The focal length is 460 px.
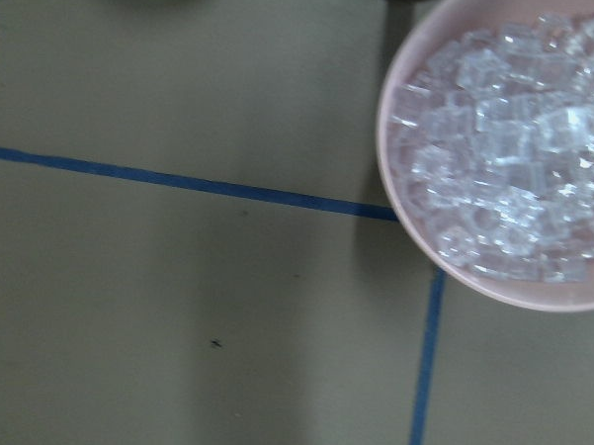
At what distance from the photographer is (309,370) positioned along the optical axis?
0.365m

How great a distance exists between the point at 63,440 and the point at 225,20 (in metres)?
0.374

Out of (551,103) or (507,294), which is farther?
(551,103)

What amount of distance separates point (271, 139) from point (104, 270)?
17.6 centimetres

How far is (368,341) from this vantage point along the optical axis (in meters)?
0.363

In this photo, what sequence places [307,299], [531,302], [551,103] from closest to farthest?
1. [531,302]
2. [551,103]
3. [307,299]

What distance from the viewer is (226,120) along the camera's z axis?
37.8 centimetres

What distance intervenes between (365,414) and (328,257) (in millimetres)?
127

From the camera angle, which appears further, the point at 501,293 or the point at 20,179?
the point at 20,179

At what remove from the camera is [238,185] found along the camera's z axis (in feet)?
1.230

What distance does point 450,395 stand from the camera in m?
0.358

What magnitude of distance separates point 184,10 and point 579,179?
328 millimetres

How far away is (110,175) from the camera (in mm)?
382

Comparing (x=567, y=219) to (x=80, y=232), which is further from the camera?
(x=80, y=232)

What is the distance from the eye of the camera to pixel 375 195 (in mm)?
367

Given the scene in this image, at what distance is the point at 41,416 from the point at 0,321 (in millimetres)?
86

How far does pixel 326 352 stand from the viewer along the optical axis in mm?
365

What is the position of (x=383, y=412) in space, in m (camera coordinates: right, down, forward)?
(0.068, 0.150, 0.360)

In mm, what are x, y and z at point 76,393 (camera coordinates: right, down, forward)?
(-182, 141, 375)

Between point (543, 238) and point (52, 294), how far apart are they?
0.377 meters

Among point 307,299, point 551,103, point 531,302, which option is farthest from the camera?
point 307,299

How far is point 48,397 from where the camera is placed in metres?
0.376

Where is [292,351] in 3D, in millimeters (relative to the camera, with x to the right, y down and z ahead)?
(-4, 104, 366)
